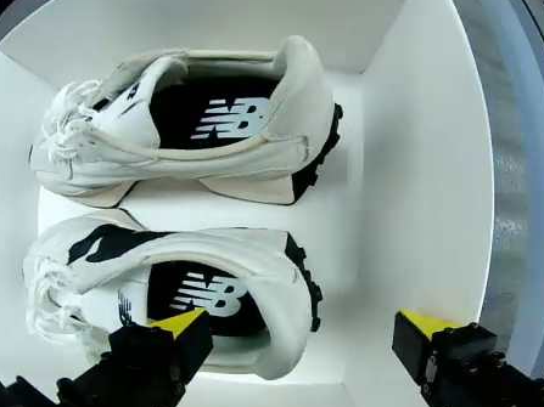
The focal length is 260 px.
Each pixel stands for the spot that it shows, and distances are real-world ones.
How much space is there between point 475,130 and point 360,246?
0.472ft

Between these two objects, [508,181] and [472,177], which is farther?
[508,181]

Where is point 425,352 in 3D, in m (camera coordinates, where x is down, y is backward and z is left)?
(0.050, -0.063, -0.050)

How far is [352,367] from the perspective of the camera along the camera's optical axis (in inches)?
7.08

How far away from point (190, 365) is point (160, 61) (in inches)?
5.83

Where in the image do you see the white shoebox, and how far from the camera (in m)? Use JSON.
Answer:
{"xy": [428, 160], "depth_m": 0.109}

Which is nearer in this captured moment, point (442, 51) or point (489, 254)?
point (489, 254)

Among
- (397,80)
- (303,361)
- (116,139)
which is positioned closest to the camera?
(116,139)

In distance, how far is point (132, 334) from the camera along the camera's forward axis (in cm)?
7.0

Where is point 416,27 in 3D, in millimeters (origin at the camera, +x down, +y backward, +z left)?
(-106, -107, -80)

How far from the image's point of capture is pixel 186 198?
211mm

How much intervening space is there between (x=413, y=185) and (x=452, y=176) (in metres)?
0.036

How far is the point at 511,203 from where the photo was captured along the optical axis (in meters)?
0.205

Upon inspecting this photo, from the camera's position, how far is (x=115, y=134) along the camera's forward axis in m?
0.116

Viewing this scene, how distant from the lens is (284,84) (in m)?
0.098

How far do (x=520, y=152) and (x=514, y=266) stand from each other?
0.148m

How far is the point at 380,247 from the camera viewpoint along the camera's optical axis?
6.43 inches

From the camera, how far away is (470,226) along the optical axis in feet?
0.246
